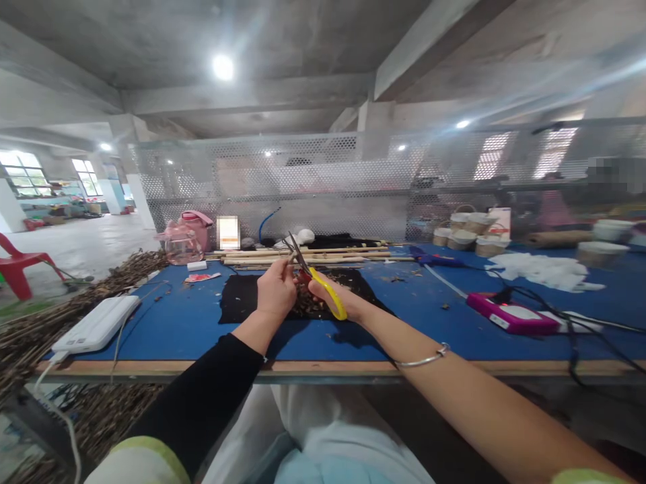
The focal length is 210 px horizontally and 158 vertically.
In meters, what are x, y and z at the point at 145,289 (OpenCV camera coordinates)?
(-0.432, 0.158, 0.431)

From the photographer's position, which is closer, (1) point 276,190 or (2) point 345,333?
(2) point 345,333

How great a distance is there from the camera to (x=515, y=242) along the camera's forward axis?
1013 millimetres

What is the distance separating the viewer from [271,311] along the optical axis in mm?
307

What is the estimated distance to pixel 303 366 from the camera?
11.59 inches

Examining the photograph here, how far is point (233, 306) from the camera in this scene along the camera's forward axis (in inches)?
15.91

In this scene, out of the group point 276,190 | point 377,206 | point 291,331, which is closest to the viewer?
point 291,331

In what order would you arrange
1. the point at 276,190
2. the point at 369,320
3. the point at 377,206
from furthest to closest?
the point at 377,206, the point at 276,190, the point at 369,320

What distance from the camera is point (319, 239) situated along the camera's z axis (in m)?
0.799

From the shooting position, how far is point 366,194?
814 mm

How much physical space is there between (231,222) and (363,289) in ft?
1.805

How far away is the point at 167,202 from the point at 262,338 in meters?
0.746

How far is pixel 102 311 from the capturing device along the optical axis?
30.8cm

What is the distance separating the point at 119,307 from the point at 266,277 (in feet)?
1.019

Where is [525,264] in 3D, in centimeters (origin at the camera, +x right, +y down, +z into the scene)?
(48.7, 7.5, 66.9)

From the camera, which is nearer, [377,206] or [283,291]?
[283,291]

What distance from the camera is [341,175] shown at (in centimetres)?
77.5

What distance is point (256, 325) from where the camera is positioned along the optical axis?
0.939 ft

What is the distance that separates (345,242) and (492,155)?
403.54 inches

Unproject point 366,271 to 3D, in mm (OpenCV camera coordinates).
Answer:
(111, 108, 617)

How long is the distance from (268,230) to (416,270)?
0.493 metres

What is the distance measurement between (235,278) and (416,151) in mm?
7951
